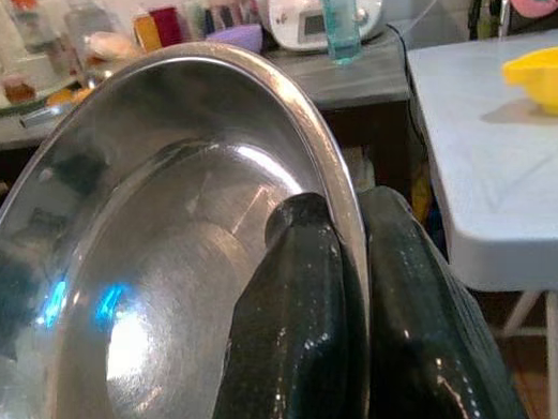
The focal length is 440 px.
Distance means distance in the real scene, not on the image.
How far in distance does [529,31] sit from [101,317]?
98.0cm

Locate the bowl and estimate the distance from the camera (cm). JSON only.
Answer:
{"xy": [150, 293], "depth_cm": 16.1}

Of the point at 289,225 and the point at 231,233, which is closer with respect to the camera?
the point at 289,225

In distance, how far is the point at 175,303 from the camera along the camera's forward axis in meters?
0.15

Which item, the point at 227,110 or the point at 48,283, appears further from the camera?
the point at 48,283

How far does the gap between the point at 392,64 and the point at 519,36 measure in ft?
0.92

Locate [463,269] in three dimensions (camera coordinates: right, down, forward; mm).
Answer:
(128, 42, 298)

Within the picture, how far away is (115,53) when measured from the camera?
3.656 ft

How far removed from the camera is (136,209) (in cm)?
17.5

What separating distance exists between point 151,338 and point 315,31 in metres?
0.97

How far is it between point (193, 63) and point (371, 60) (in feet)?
2.56

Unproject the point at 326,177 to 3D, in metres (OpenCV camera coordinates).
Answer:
(0.009, -0.006, 0.082)

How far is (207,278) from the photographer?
5.72 inches

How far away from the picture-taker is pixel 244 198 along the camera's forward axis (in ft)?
0.47

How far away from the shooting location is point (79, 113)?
0.16 metres

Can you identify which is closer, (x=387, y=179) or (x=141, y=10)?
(x=387, y=179)

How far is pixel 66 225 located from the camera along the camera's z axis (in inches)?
7.10

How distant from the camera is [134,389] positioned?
5.95 inches
